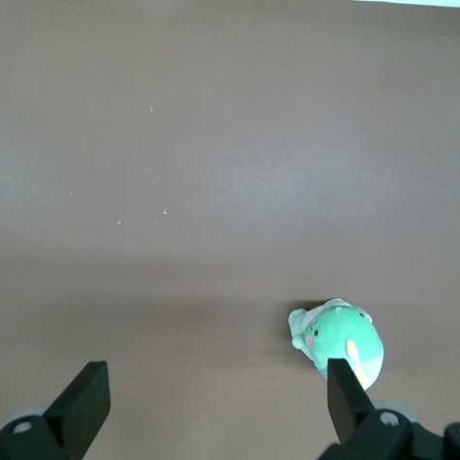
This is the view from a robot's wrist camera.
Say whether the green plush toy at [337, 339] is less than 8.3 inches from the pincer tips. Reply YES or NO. NO.
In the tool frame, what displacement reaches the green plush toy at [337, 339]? Right 5.5 inches, down 4.7 inches, forward 12.2 inches.
